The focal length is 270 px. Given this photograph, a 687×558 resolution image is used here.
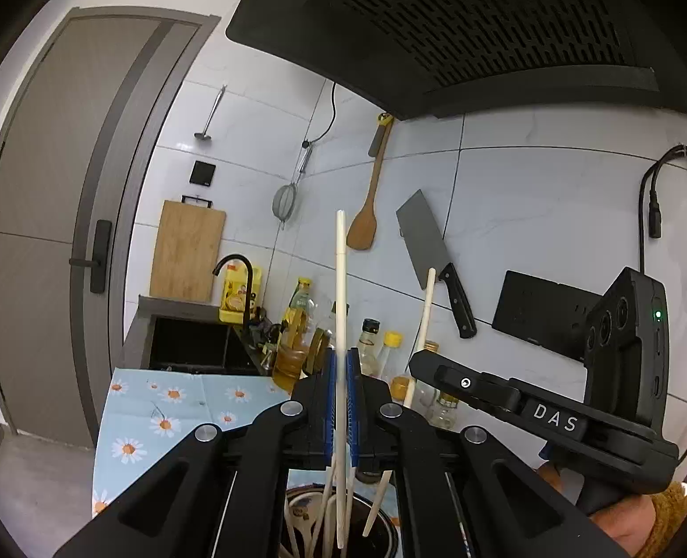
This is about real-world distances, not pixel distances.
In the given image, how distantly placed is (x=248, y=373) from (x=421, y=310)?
20.42 inches

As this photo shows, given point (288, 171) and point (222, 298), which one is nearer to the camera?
point (222, 298)

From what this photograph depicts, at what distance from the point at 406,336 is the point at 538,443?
1.025ft

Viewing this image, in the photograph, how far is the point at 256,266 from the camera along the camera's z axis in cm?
107.3

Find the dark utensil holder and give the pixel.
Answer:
(381, 546)

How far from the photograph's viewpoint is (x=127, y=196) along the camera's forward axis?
2.451ft

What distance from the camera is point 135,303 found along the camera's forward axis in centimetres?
83.4

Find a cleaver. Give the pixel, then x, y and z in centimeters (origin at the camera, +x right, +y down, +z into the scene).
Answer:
(430, 254), at (15.4, -4.4, 46.8)

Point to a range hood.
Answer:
[474, 46]

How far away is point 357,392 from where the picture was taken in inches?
3.40

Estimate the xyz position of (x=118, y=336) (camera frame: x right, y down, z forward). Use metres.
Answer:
(-0.915, 0.222, 0.809)

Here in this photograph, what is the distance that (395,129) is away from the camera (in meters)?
0.608

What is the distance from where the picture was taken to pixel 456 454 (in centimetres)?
6.2

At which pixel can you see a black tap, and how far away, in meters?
[248,291], 0.943 meters

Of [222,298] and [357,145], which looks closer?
[357,145]

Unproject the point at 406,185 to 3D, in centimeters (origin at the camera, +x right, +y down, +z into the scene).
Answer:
(13.6, -20.2, 55.6)

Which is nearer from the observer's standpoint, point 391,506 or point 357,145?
point 391,506

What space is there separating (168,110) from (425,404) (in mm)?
1220

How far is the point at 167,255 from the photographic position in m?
0.865

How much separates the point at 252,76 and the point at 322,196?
0.672 metres

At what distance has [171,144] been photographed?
790 millimetres

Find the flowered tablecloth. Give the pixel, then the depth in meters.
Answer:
(165, 418), 0.375 meters

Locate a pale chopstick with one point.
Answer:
[340,280]
